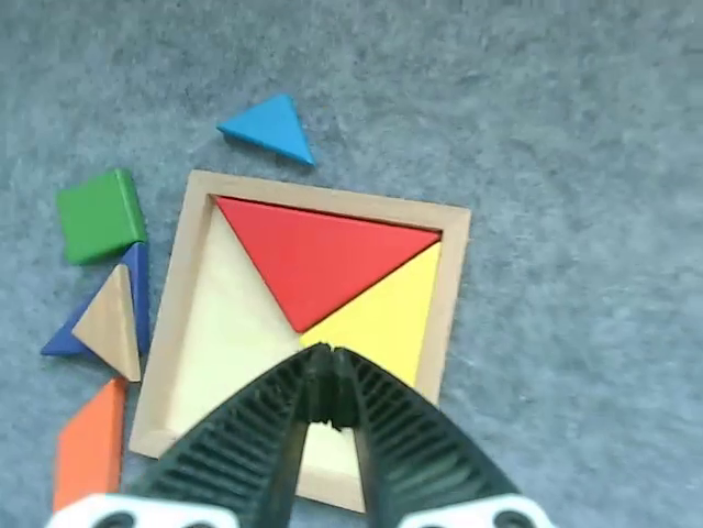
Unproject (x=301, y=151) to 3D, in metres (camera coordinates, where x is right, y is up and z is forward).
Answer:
(-0.026, 0.047, 0.208)

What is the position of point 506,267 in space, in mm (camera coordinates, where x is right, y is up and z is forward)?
(56, -1, 196)

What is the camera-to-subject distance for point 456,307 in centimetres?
19.8

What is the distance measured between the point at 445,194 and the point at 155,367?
0.461ft

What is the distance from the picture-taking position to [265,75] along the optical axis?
0.23m

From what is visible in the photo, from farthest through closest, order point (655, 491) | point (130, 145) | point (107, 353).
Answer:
point (130, 145) → point (107, 353) → point (655, 491)

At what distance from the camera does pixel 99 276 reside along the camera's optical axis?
22.7 cm

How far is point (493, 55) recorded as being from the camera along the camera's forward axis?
0.680ft

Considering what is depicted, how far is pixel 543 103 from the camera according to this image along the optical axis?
20.1 cm

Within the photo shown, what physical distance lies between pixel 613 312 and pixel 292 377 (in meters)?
0.13

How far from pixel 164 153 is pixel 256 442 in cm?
17.7

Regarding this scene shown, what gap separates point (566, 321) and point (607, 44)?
0.11 m

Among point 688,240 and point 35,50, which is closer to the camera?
point 688,240

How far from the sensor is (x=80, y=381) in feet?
0.73

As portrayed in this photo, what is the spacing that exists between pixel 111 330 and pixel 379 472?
16.0 cm

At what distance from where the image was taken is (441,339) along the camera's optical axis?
0.618 feet

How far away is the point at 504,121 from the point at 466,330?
0.09 metres

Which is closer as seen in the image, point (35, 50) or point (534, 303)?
point (534, 303)

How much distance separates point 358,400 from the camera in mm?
104

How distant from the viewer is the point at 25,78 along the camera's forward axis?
9.76 inches

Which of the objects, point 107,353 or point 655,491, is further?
point 107,353

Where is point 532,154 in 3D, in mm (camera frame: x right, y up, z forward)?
(67, 44, 200)

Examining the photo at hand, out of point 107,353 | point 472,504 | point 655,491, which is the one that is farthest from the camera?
point 107,353
